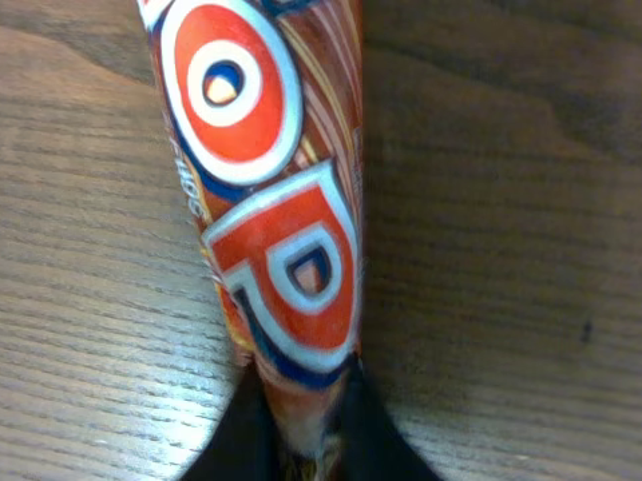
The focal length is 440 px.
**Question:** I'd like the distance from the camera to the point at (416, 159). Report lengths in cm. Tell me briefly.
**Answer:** The point at (416, 159) sits 9.2 cm from the camera.

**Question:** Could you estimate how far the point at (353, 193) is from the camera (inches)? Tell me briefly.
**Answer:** In this image, the depth of the point at (353, 193) is roughly 3.0 in.

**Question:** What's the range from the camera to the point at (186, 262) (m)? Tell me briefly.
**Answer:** The point at (186, 262) is at a depth of 0.098 m.

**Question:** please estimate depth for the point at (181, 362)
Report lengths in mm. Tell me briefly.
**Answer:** From the lens, the point at (181, 362) is about 100 mm away.

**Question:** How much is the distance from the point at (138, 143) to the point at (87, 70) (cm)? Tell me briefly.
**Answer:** distance from the point at (138, 143) to the point at (87, 70) is roughly 2.0 cm

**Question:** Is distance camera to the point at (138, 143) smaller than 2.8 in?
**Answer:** No.

